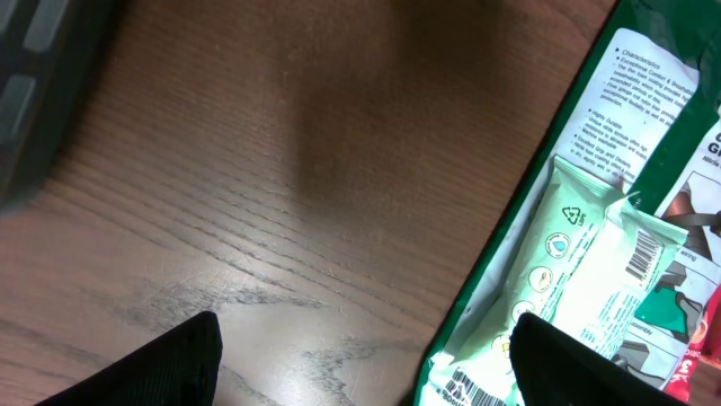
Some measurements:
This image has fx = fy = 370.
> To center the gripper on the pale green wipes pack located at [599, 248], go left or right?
right
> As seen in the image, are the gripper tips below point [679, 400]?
no
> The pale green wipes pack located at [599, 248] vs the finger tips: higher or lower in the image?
higher
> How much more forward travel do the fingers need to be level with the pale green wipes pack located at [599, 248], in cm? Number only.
8.4
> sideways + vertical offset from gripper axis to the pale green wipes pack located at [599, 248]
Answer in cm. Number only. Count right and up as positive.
[12.0, -2.8]
